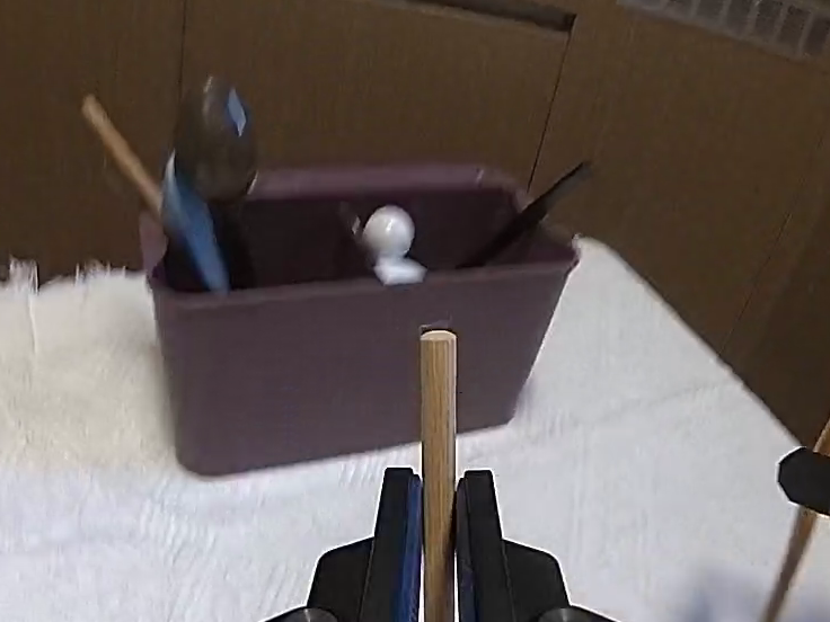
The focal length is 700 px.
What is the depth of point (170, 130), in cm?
80.7
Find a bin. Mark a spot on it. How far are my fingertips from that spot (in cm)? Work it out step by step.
Where the fingertips would meet: pixel (440, 492), depth ≈ 13.1 cm
Bin: pixel (356, 357), depth ≈ 28.7 cm
Forward = object depth - fingertip depth = 28.7 - 13.1 = 15.6 cm
Right of the fingertips ≈ -3.5 cm
Down from the fingertips ≈ -1.6 cm
Total distance = √(forward² + right² + down²) = √(15.6² + (-3.5)² + (-1.6)²) = 16.1 cm
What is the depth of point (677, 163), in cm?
83.0
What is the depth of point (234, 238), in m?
0.285
